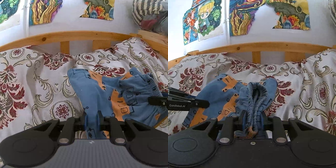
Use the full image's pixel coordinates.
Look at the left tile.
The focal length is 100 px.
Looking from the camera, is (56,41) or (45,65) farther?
(56,41)

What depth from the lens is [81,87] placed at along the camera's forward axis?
169 mm

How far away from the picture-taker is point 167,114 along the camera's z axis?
0.14 m

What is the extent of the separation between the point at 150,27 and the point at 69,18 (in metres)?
0.54

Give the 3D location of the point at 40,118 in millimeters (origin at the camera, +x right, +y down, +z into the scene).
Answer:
(-113, 87, 219)

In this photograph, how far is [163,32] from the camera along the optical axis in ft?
1.25

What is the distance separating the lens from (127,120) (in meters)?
0.09

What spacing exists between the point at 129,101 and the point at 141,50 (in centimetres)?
37.0

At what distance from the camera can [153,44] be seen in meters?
0.49

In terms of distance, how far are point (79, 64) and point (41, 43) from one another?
9.39 inches

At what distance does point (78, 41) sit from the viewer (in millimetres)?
502

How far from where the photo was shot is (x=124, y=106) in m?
0.19

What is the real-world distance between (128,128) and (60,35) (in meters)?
0.50

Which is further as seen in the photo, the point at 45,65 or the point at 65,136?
the point at 45,65

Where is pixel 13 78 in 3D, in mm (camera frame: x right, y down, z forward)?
(-221, -19, 241)

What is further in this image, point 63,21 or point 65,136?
point 63,21

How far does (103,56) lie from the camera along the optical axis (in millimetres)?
472
